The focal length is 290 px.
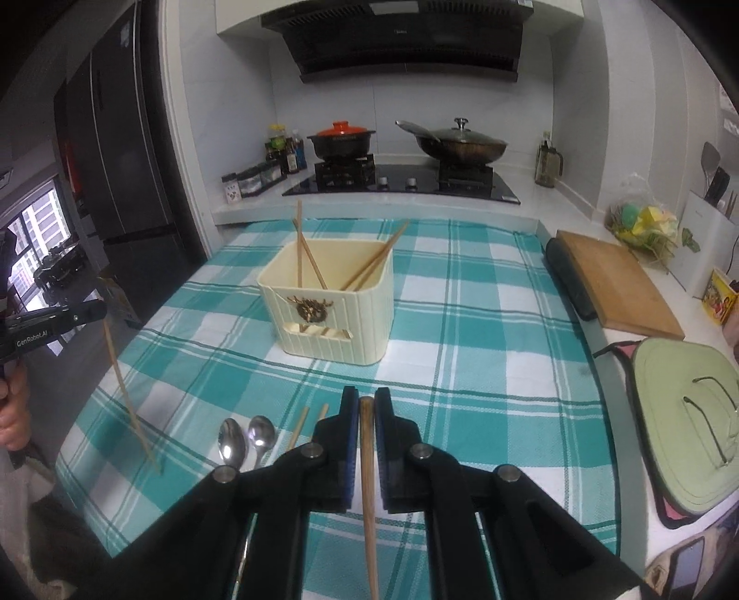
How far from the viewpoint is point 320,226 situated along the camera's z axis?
29.48 inches

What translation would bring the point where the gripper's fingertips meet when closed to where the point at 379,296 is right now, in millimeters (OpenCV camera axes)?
(17, -63, 198)

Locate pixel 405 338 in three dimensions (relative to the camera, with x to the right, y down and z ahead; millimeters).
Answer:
(61, 28, 420)

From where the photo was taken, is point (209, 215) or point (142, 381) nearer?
point (142, 381)

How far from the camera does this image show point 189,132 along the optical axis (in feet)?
2.075

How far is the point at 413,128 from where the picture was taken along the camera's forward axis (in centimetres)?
59.5

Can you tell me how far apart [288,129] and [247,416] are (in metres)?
1.316

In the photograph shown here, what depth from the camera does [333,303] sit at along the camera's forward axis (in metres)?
0.321

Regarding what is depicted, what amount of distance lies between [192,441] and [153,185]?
3.169 ft

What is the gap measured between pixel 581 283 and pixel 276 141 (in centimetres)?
122.5

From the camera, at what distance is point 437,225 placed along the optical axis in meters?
0.697

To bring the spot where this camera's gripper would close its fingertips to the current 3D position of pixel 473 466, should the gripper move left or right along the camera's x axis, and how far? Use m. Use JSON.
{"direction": "right", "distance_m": 0.119}

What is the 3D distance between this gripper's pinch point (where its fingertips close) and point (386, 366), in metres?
0.258

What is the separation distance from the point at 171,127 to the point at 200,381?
800 mm

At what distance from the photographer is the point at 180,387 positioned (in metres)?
0.370

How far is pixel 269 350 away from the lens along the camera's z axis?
423 mm

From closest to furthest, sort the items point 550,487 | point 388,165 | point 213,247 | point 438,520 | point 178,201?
point 438,520
point 550,487
point 178,201
point 213,247
point 388,165

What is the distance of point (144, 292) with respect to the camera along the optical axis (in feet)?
3.950

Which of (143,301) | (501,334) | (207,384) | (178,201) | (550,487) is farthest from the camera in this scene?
(143,301)

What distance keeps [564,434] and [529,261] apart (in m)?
0.426

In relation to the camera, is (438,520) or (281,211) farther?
(281,211)

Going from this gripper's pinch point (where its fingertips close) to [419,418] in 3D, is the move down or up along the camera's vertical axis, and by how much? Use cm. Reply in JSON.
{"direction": "down", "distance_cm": 8.2}

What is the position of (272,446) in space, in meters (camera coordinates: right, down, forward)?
(-0.110, 0.151, 0.302)

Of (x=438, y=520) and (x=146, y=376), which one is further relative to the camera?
(x=146, y=376)

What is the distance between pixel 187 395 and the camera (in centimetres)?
36.0

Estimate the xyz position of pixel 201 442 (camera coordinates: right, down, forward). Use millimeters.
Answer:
(-214, 162, 303)

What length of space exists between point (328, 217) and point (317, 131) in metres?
0.681
